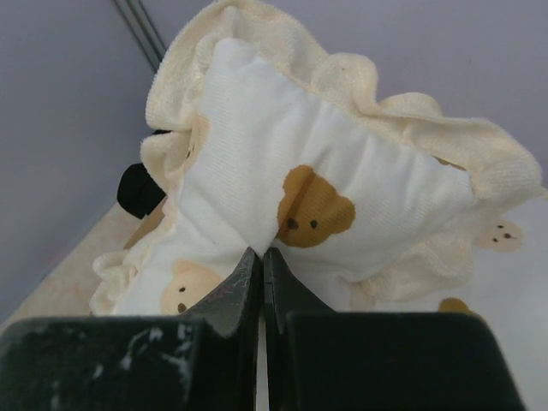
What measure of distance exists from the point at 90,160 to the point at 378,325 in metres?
0.715

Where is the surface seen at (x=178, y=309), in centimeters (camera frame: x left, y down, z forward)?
(4.3, 4.6, 15.1)

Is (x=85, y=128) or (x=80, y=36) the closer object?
(x=80, y=36)

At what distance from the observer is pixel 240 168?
5.44 inches

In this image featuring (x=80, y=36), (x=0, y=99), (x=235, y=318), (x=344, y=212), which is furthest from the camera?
(x=80, y=36)

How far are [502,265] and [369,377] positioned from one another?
0.774 feet

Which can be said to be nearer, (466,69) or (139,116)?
(466,69)

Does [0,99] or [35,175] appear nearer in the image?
[0,99]

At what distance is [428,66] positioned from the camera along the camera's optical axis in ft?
1.344

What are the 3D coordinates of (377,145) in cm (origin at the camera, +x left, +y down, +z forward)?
(-4.3, -2.6, 13.9)

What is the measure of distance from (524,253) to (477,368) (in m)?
0.242

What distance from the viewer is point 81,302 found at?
0.528 m

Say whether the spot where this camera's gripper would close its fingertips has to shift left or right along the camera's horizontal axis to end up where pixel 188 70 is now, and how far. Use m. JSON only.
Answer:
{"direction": "left", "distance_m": 0.041}

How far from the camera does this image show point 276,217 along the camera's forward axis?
0.438ft

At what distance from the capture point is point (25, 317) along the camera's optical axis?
0.536 meters

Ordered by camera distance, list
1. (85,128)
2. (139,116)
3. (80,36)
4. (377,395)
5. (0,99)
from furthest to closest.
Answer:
(139,116), (85,128), (80,36), (0,99), (377,395)

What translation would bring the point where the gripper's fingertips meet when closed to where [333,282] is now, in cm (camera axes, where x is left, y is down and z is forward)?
(-3.2, 1.4, 0.8)

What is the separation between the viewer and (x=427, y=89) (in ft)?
1.422

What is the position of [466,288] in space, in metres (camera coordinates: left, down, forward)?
(-0.123, 0.051, 0.213)

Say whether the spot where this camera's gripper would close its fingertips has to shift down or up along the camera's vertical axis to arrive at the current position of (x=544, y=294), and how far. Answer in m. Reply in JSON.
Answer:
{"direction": "down", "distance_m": 0.032}

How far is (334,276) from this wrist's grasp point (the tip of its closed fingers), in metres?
0.034

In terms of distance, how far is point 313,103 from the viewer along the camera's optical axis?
143 millimetres

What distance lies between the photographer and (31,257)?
0.610 m

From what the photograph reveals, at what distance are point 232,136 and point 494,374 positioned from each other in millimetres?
126

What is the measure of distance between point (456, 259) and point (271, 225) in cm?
9.6

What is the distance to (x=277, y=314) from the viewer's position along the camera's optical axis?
0.076 meters

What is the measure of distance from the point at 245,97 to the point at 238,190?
4.1 centimetres
